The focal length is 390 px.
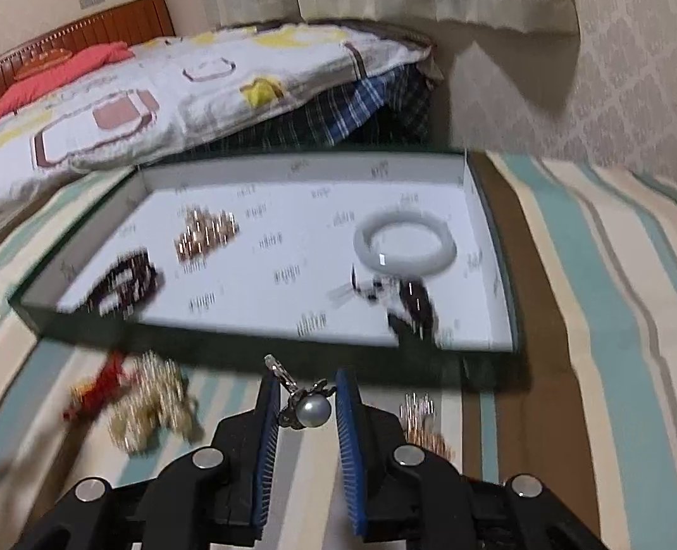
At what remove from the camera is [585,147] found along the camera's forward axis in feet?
2.18

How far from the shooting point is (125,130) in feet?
1.93

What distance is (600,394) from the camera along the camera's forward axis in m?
0.17

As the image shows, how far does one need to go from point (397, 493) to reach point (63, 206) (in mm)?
504

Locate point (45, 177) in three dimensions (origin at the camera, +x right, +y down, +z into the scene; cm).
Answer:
(-47.5, -16.7, 48.8)

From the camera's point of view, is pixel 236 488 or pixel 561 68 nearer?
pixel 236 488

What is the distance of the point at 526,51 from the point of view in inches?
25.70

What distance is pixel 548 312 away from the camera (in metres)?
0.21

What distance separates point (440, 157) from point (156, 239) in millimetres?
253

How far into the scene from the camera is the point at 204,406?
0.603 feet

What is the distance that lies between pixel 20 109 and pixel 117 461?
210.9cm

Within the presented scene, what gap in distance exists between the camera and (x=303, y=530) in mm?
135

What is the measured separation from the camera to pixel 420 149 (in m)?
0.32

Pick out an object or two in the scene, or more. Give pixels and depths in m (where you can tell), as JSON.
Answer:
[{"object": "white bangle", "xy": [405, 238]}, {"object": "pearl earring", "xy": [312, 412], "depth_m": 0.113}, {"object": "striped bedcover", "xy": [635, 299], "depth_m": 0.210}]

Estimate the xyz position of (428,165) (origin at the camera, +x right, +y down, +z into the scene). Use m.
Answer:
(0.079, -0.095, 0.322)

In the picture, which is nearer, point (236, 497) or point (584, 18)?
point (236, 497)

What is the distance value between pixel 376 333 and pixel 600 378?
133mm

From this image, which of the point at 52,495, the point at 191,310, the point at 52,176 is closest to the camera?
the point at 52,495
